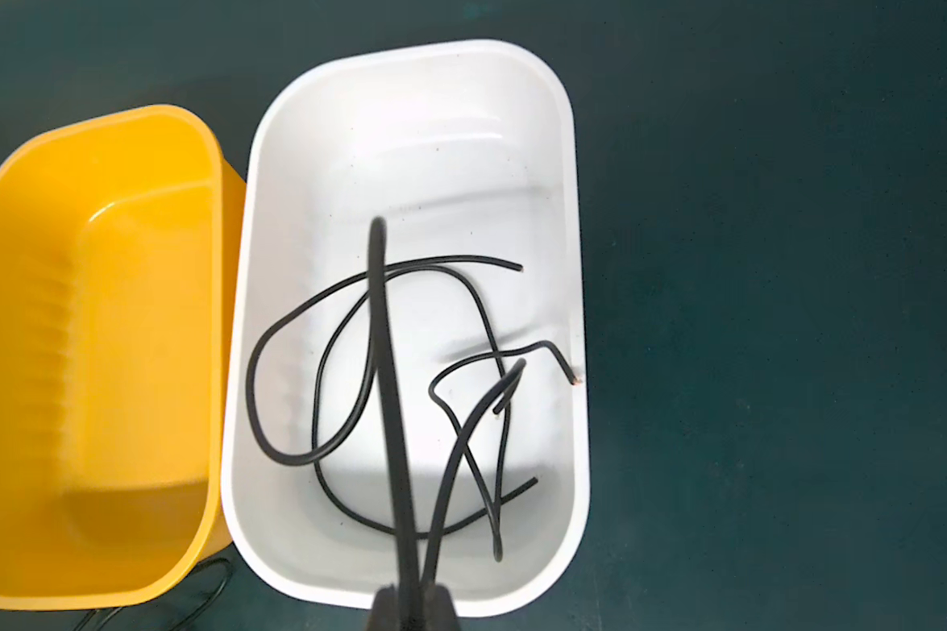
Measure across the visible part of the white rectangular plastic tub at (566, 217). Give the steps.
True span ≈ 16.8 cm
Edges: (235, 328), (583, 328)
Span in pixels = 583 - 235 = 348 px
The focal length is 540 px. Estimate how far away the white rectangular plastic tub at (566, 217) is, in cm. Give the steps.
Depth = focal length · true span / span in pixels = 540 · 16.8 / 348 = 26.1 cm
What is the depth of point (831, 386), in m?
0.261
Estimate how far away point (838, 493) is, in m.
0.250
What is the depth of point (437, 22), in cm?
36.2
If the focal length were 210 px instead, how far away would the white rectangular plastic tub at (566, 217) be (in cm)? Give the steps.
Depth = focal length · true span / span in pixels = 210 · 16.8 / 348 = 10.1 cm
